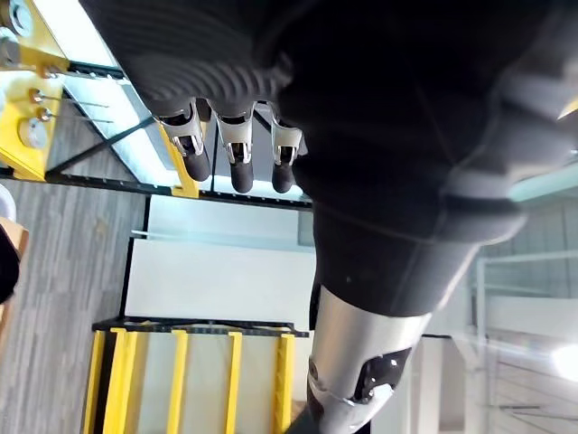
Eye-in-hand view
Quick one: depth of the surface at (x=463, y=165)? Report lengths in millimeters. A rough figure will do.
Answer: 63 millimetres
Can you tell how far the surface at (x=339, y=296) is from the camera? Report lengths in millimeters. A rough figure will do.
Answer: 86 millimetres
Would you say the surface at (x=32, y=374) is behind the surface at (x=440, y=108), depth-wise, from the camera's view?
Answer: yes
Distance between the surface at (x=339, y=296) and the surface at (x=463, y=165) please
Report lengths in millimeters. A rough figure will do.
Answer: 49 millimetres
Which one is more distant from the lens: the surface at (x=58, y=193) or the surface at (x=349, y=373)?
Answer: the surface at (x=58, y=193)
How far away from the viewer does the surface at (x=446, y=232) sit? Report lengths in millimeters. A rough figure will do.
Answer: 67 millimetres
